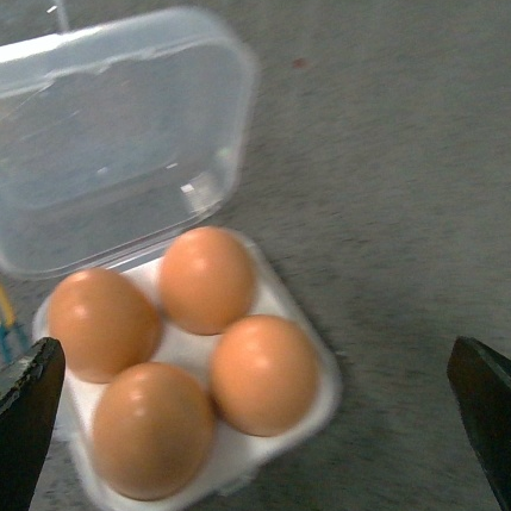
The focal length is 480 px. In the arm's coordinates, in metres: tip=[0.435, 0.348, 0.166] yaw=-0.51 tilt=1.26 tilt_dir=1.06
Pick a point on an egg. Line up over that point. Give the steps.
Egg: at (154, 415)
Going straight down, the gripper lands at: (225, 475)
Gap right in the picture ≈ -0.024 m
Gap up in the picture ≈ 0.010 m
Picture right, in the arm's axes = (cos(yaw), sin(yaw)) = (cos(-0.51), sin(-0.51)) = (0.873, -0.488)
Picture up, in the arm's axes = (-sin(yaw), cos(yaw)) = (0.488, 0.873)
Move = gap right * picture right + gap up * picture up = -0.024 * (0.873, -0.488) + 0.010 * (0.488, 0.873) = (-0.016, 0.020) m
New position = tip + move = (0.435, 0.348) + (-0.016, 0.020) = (0.419, 0.368) m
Length of the move = sqrt((-0.016)^2 + 0.020^2) = 0.026 m
Lined up before the move (within 0.02 m)? 0.026 >= 0.02, so no
